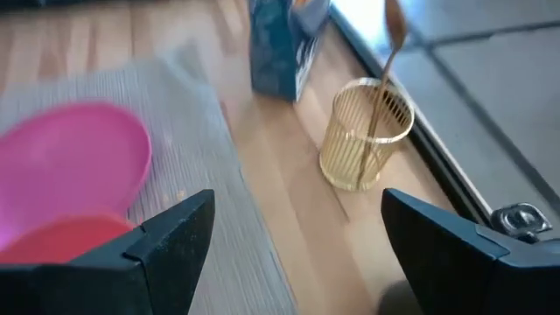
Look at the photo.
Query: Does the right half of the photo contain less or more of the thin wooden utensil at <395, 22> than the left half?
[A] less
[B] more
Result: B
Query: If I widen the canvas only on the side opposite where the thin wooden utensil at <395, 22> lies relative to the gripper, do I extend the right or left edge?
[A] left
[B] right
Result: A
